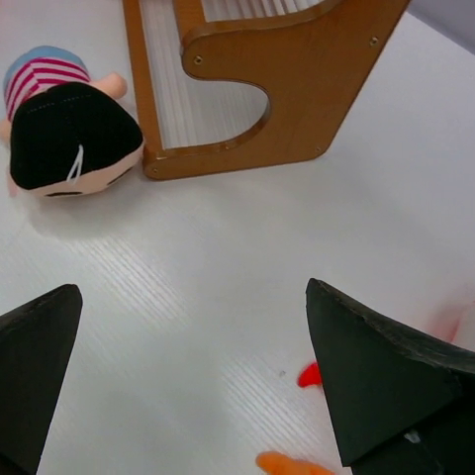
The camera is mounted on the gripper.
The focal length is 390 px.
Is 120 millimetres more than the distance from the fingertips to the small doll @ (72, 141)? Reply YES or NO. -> NO
